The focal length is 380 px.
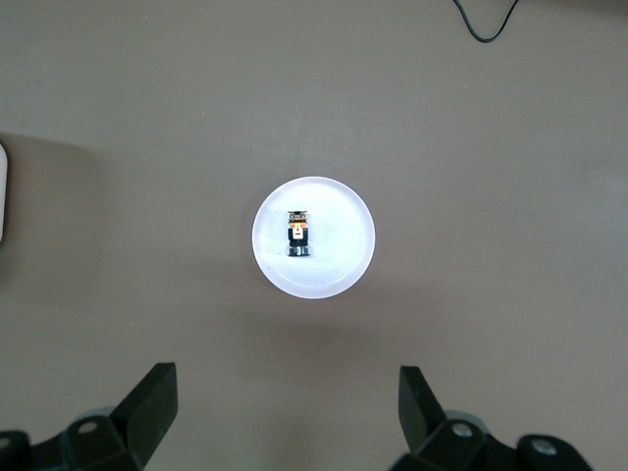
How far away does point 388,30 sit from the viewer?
1.847ft

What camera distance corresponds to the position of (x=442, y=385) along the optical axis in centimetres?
61.7

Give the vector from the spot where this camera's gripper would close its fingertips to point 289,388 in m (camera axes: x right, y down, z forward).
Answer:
(-0.032, 0.186, 0.452)

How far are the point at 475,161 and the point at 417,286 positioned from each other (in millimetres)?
213

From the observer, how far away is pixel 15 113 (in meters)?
0.57

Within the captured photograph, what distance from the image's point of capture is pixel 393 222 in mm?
591

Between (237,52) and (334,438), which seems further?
(334,438)

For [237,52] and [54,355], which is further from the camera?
[54,355]

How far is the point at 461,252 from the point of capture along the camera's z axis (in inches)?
23.46

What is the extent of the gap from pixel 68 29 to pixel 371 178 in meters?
0.51

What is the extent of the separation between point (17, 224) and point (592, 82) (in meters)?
0.91

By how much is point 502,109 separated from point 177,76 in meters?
0.50

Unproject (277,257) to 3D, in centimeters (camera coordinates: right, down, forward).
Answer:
(-6.1, 3.2, 59.1)

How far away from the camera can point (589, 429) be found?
24.61 inches

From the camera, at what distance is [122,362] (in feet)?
2.00

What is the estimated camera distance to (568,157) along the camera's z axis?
1.909 feet

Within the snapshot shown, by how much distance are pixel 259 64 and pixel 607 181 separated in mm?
566

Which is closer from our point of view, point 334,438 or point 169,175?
point 169,175

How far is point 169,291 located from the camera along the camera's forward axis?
23.65 inches

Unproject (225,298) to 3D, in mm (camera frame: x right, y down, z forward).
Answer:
(-145, 98, 602)

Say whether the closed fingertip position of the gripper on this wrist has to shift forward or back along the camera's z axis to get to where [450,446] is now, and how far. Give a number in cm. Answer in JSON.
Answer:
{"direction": "back", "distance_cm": 6.6}

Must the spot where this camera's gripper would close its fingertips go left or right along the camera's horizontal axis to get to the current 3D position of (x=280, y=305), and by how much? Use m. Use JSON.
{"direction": "left", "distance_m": 0.047}

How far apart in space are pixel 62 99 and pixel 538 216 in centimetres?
75.4

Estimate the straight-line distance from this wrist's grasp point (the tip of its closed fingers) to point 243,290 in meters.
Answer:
0.45

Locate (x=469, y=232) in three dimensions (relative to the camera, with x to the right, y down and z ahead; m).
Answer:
(0.240, -0.008, 0.593)
